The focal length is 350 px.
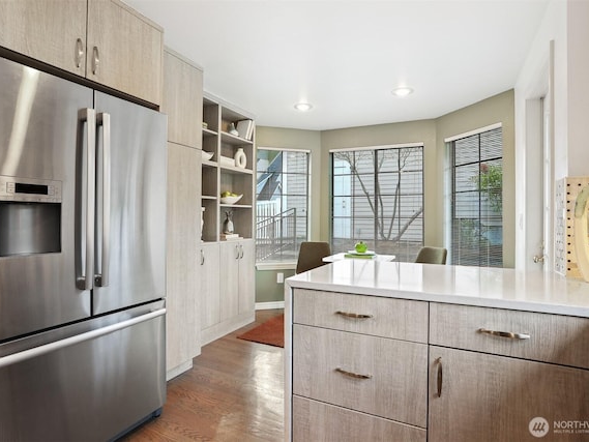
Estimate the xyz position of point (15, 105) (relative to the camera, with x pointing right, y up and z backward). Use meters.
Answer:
(-1.13, 0.47, -1.41)

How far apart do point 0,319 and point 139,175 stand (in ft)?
3.06

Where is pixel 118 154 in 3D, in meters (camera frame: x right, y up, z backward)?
(-0.93, 0.35, -1.85)

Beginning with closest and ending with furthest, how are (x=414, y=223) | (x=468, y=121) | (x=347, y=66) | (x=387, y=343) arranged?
(x=387, y=343)
(x=347, y=66)
(x=468, y=121)
(x=414, y=223)

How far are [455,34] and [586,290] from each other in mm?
1865

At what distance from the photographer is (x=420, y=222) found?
15.2ft

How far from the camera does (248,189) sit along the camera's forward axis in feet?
13.9

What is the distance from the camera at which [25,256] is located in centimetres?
145

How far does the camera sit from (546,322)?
1.12 metres

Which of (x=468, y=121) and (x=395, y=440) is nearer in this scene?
(x=395, y=440)

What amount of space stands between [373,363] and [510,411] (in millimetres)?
464

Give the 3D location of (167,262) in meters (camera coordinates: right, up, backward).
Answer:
(-0.94, -0.30, -2.58)

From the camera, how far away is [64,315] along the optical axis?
160 cm

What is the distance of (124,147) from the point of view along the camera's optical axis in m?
1.89

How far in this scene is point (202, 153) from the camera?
3282 millimetres

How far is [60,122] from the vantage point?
62.2 inches

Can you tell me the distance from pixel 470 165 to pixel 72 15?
3.86m

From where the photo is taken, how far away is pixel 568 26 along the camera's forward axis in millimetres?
1709

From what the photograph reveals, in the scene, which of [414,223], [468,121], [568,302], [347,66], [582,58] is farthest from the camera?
[414,223]

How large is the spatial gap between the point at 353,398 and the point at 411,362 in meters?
0.29

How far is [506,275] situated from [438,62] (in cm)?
194

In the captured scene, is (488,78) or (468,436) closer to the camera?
(468,436)
